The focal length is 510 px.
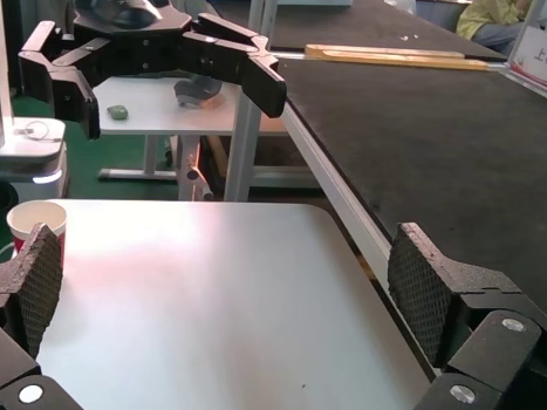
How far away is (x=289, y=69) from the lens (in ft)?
3.438

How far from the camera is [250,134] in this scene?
1.200 m

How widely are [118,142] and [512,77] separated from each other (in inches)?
85.91

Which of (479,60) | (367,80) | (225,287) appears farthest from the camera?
(479,60)

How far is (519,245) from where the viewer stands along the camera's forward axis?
1.909 feet

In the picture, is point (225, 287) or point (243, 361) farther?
point (225, 287)

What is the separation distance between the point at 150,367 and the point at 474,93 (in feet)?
2.592

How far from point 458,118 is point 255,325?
486 millimetres

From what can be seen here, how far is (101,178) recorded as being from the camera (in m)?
2.466

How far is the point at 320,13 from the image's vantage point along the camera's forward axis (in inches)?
62.26

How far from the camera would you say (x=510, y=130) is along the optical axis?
885 mm

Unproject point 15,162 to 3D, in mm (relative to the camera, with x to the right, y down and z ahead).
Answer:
(-1097, -183, 2033)

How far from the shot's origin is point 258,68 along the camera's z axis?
0.290 meters

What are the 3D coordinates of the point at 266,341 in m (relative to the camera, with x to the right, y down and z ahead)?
(-0.012, 0.188, 0.708)

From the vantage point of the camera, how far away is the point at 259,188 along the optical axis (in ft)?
4.331

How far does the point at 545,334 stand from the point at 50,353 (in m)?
0.641

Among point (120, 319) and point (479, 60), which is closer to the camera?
point (120, 319)

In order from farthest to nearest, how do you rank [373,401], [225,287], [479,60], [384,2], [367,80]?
[384,2] → [479,60] → [367,80] → [225,287] → [373,401]

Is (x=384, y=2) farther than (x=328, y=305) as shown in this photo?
Yes

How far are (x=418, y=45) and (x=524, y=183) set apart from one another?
0.728 meters

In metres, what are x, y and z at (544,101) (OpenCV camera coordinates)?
(0.497, -0.194, 1.047)

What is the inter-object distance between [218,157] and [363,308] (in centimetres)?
81.2

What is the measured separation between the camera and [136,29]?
0.305 m
